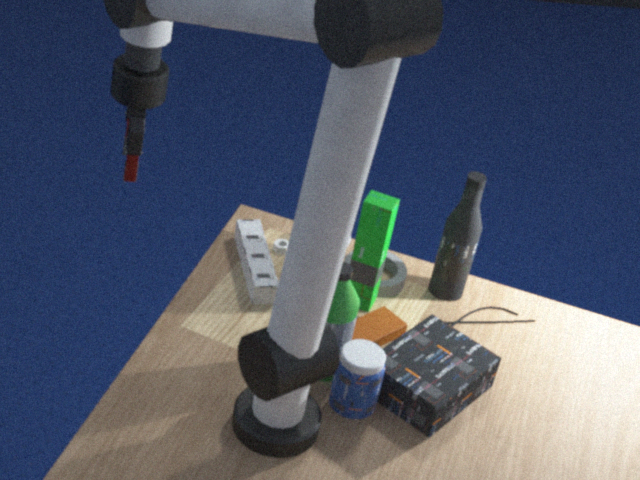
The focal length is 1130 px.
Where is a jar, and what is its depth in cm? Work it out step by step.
Location: (357, 379)
Edges: (348, 417), (367, 340)
Span in pixels = sqrt((367 - 348)^2 + (417 - 340)^2) = 79 px
Physical span ≈ 11.3 cm
Depth = focal length * physical span / span in pixels = 1130 * 11.3 / 79 = 161.6 cm
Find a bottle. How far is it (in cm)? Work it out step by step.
Location: (458, 243)
Edges: (443, 231), (477, 241)
Span in pixels = sqrt((477 - 443)^2 + (241 - 231)^2) = 35 px
Physical span ≈ 5.7 cm
Depth = focal length * physical span / span in pixels = 1130 * 5.7 / 35 = 184.0 cm
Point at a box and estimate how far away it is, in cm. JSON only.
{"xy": [379, 326], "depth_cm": 178.0}
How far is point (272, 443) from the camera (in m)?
1.526
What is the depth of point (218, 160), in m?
3.681
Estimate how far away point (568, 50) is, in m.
4.856
